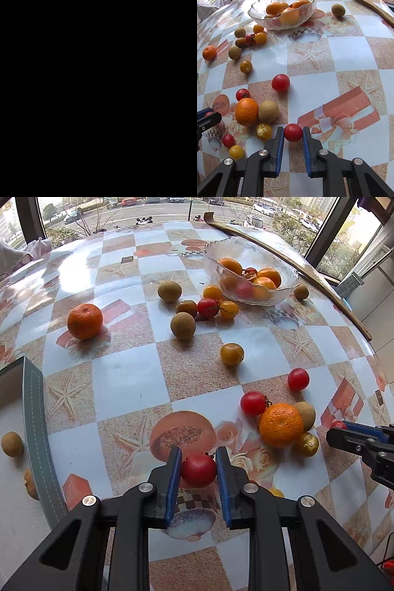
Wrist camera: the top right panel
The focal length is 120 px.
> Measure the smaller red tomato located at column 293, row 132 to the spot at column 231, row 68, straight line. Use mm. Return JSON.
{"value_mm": 172}
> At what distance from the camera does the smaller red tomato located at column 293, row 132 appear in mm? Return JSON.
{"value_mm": 112}
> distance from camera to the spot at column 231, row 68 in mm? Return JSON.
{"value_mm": 194}
